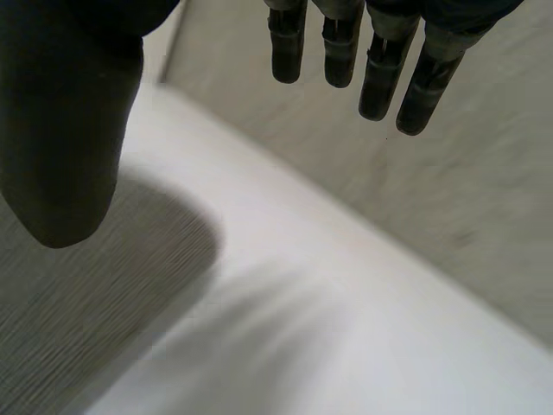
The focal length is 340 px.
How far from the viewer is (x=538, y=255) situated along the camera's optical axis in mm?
501

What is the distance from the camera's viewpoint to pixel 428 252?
0.58m

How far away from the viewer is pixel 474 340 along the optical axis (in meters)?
0.45

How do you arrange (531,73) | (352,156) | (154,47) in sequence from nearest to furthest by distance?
(531,73), (352,156), (154,47)

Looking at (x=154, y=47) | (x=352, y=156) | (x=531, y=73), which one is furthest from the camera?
(x=154, y=47)

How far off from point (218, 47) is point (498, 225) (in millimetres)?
659

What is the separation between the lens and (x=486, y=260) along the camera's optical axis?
1.764 ft

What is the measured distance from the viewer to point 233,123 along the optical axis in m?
0.77

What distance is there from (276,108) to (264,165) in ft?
0.45

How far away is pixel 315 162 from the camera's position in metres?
0.68

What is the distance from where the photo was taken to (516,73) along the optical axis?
0.49 m

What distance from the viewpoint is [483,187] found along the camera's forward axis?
52.8cm

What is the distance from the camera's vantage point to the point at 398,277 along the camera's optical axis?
501 millimetres

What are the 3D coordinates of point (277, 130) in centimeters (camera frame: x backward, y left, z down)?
(-71.2, -0.9, -15.4)

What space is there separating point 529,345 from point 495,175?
0.831ft

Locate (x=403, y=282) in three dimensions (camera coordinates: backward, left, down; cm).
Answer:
(-49.5, -18.9, 11.3)

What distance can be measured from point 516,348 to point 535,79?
38.2 cm

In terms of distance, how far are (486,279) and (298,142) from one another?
1.343ft

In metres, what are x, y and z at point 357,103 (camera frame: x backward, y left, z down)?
(-0.617, -0.152, -0.184)

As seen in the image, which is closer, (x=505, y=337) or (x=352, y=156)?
(x=505, y=337)

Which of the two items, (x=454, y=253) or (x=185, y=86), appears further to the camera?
(x=185, y=86)

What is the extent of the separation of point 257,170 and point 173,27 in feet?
1.45
